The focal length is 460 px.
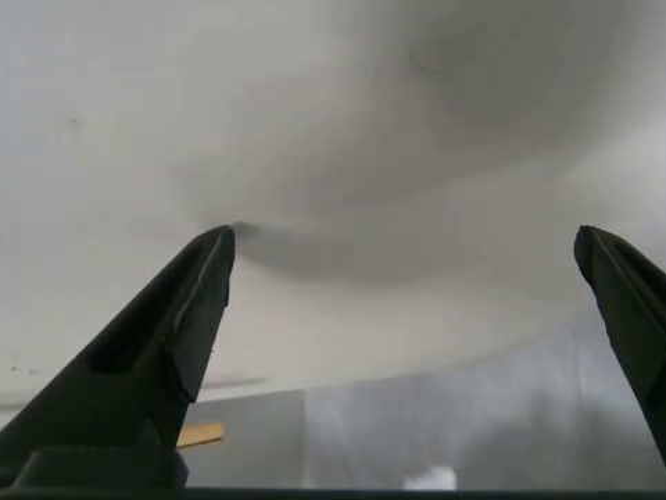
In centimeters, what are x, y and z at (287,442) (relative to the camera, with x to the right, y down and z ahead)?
(-9.1, 39.1, 93.0)

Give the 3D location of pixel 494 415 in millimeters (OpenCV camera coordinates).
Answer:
(258, 266, 703)

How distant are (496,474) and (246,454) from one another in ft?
1.479

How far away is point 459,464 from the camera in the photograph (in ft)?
2.408

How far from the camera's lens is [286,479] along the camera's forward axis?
3.019 feet

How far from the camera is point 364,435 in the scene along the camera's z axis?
0.878m

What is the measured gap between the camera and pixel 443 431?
76.3 centimetres

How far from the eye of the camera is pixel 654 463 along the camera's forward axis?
54.8cm

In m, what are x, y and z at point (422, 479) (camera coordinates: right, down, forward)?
(0.157, 0.403, 0.780)

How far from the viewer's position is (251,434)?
870 millimetres

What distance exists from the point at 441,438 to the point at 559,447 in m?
0.197

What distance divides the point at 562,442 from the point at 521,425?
0.063 metres

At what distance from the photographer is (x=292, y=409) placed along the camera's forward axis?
942 mm

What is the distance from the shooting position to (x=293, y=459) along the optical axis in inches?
36.81

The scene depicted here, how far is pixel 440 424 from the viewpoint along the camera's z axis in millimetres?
767

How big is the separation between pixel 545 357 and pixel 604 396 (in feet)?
0.304
